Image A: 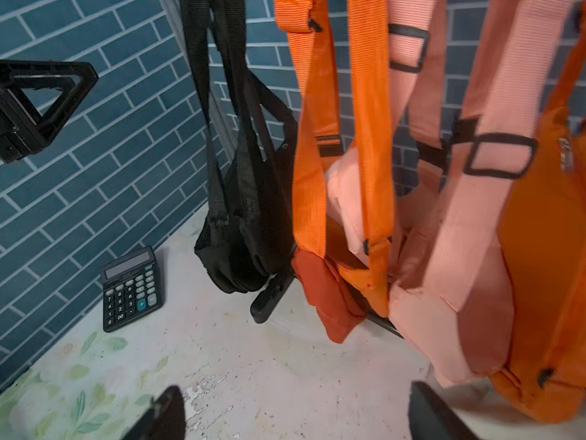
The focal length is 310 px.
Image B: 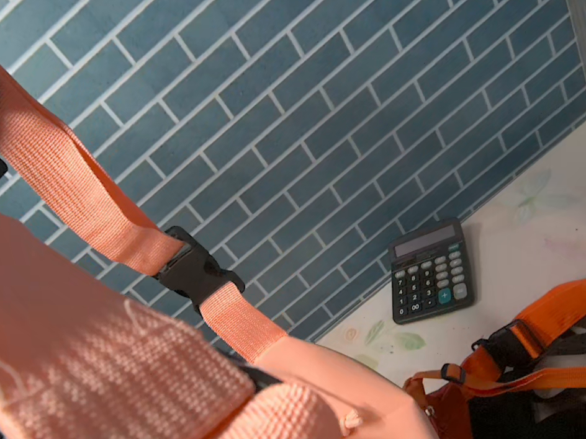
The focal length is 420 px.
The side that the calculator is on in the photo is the right.
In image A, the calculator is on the left.
